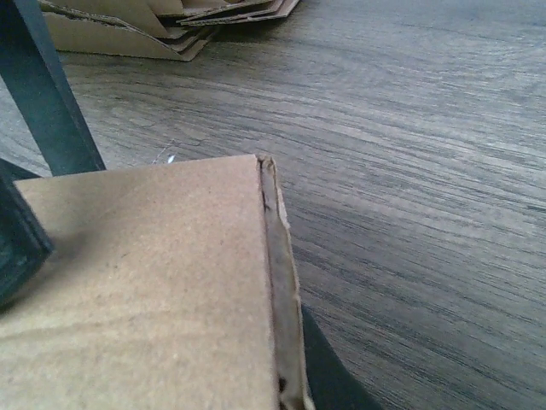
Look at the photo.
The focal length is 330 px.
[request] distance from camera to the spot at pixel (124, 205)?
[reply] The depth is 6.2 cm.
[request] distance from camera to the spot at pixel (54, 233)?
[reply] The depth is 6.0 cm.
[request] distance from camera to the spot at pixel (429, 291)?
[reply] The depth is 13.4 cm.
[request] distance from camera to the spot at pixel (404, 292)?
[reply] The depth is 13.6 cm.
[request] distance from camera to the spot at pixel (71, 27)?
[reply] The depth is 27.2 cm.
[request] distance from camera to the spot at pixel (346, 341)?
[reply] The depth is 12.9 cm.
